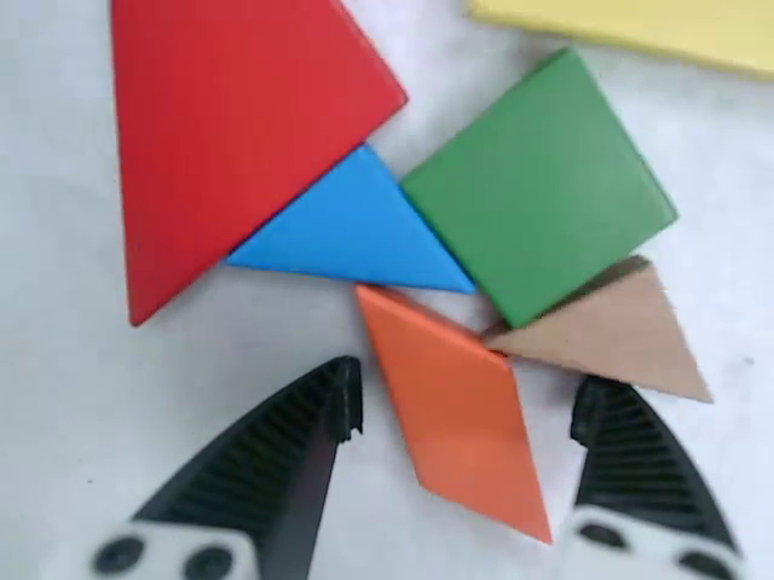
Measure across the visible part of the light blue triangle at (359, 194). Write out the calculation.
True span ~ 2.3 cm
Edges: (349, 279), (366, 145)
Apparent span = sqrt((366 - 349)**2 + (279 - 145)**2) = 135 px
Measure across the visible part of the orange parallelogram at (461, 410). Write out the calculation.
True span ~ 2.4 cm
Edges: (402, 431), (516, 392)
Apparent span = sqrt((516 - 402)**2 + (431 - 392)**2) = 120 px
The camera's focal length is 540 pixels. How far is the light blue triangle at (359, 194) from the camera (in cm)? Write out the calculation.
Depth = focal length * true span / apparent span = 540 * 2.3 / 135 = 9.2 cm
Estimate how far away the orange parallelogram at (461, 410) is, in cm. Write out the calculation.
Depth = focal length * true span / apparent span = 540 * 2.4 / 120 = 10.8 cm
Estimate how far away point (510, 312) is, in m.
0.09
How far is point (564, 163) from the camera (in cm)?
8.4
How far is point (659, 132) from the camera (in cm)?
9.4
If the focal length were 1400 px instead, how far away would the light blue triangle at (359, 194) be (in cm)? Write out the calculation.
Depth = focal length * true span / apparent span = 1400 * 2.3 / 135 = 23.9 cm
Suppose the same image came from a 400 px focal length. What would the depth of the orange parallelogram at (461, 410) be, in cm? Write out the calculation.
Depth = focal length * true span / apparent span = 400 * 2.4 / 120 = 8.0 cm
